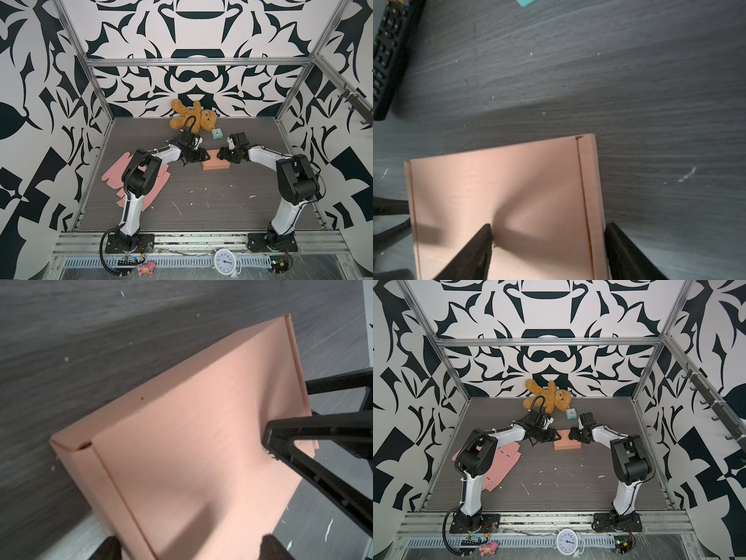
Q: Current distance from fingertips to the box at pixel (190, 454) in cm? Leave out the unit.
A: 3.7
